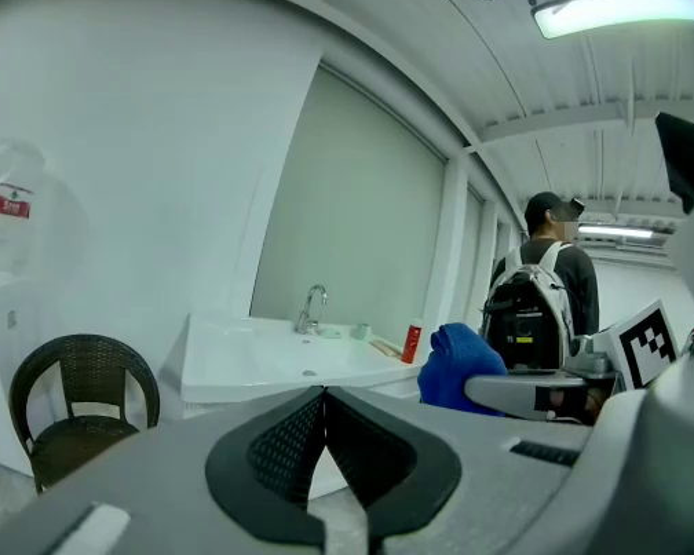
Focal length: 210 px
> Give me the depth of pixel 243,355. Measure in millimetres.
557
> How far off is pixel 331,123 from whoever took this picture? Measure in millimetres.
1232
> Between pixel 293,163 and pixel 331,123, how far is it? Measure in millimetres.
443
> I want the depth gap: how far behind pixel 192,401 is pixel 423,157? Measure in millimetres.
1497
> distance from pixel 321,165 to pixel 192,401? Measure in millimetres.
1325
